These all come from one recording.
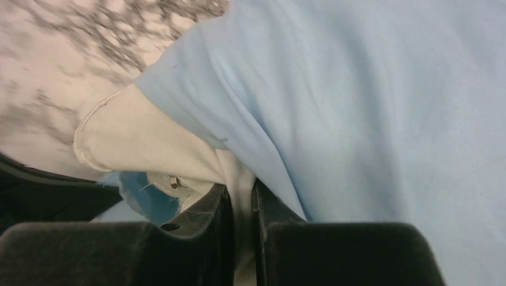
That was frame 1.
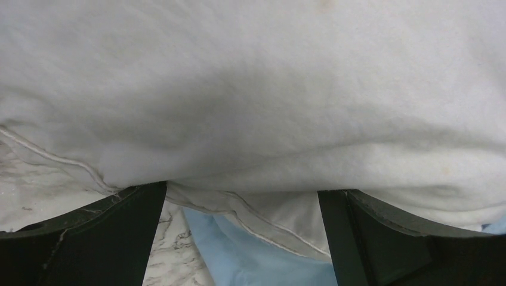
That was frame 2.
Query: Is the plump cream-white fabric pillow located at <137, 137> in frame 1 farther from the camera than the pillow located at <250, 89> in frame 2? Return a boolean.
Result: true
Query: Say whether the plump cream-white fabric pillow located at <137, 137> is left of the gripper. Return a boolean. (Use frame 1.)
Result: true
